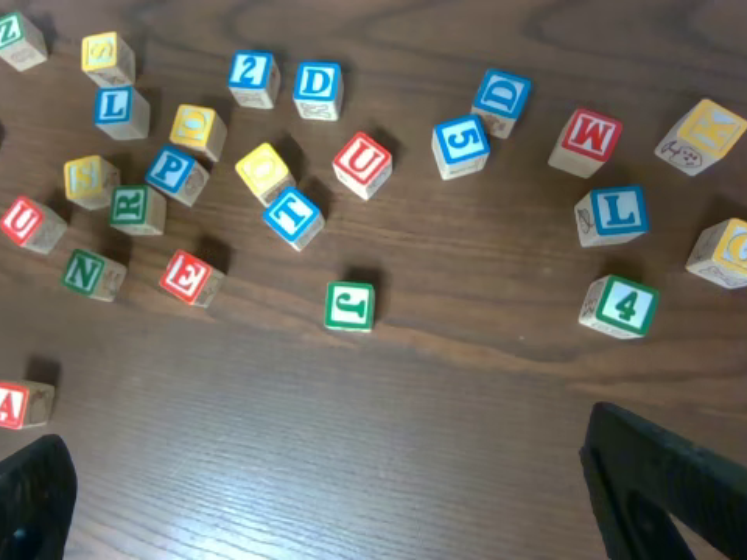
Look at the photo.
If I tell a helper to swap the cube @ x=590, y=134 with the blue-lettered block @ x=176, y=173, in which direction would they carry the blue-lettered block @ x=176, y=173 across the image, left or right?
right

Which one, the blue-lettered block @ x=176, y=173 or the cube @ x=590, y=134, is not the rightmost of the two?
the blue-lettered block

